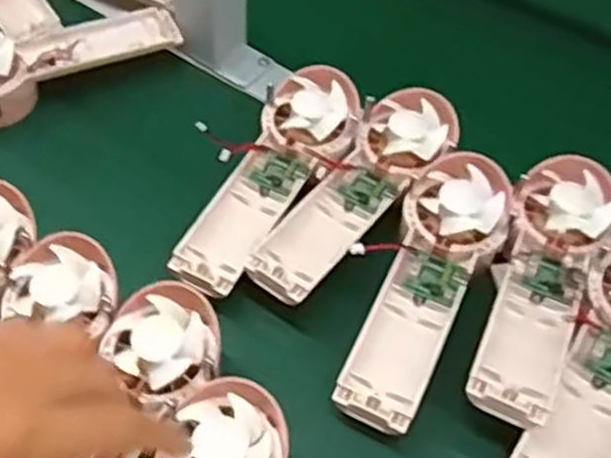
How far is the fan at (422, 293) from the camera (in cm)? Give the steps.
Edge pixels: (485, 156), (354, 420)
True size ~ 16.8 cm
Size in the image = sqrt((485 - 354)**2 + (420 - 156)**2) = 295 px
Focal length ~ 740 px
Distance from the camera = focal length * true size / size in the image = 740 * 16.8 / 295 = 42.1 cm
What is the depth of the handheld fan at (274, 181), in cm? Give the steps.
Edge pixels: (339, 70), (208, 296)
True size ~ 16.6 cm
Size in the image = sqrt((339 - 208)**2 + (296 - 70)**2) = 261 px
Distance from the camera = focal length * true size / size in the image = 740 * 16.6 / 261 = 47.1 cm
